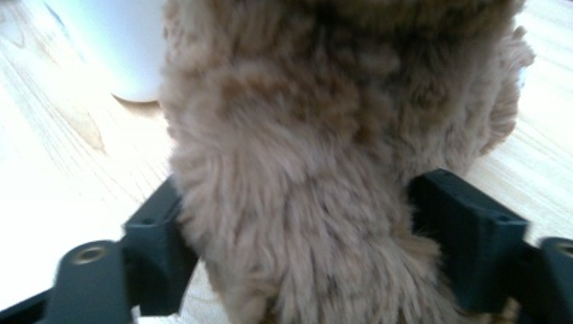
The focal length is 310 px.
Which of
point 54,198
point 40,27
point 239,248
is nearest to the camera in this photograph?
point 239,248

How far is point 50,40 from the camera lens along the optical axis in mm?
253

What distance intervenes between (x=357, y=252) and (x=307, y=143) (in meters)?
0.027

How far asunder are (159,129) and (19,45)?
0.527 ft

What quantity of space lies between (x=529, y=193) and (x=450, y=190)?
14.9cm

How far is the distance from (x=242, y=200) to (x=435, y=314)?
52 mm

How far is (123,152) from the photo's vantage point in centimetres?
18.6

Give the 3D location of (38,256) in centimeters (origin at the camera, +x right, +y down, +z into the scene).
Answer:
(-12.0, 4.6, 14.6)

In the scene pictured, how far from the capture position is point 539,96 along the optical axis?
0.244 meters

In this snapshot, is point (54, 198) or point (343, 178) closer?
point (343, 178)

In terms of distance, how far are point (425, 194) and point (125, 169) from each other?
0.163 m

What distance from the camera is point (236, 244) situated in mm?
67

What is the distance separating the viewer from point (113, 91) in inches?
7.87

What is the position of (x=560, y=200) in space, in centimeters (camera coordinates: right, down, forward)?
(16.4, 2.3, 18.5)

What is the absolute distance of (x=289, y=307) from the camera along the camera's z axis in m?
0.065

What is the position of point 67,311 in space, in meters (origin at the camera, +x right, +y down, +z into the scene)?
(-0.034, 0.024, 0.047)

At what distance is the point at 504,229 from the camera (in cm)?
6.5

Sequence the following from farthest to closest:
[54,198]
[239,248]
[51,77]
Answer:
[51,77], [54,198], [239,248]

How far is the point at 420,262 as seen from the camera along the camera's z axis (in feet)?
0.246

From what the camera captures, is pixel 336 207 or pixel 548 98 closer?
pixel 336 207

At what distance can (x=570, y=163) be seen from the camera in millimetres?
203

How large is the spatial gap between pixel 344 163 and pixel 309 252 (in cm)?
2.2

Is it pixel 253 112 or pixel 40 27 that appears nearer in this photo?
pixel 253 112
